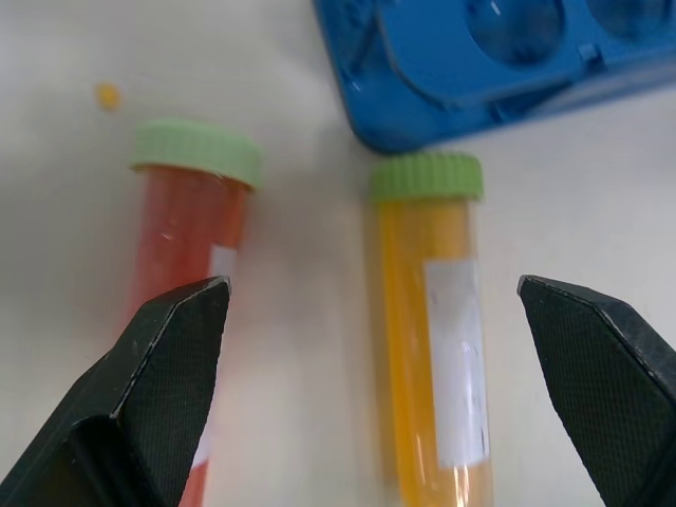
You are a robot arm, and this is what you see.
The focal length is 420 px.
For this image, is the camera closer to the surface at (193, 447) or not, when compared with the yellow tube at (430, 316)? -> yes
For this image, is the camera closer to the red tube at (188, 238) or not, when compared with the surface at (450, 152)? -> yes
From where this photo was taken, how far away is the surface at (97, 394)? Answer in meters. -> Maybe 0.059 m.
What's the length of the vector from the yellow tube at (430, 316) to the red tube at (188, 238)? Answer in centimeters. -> ~6.8 cm
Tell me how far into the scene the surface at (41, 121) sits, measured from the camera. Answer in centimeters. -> Looks like 12.1 cm.
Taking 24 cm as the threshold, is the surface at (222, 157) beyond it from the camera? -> no
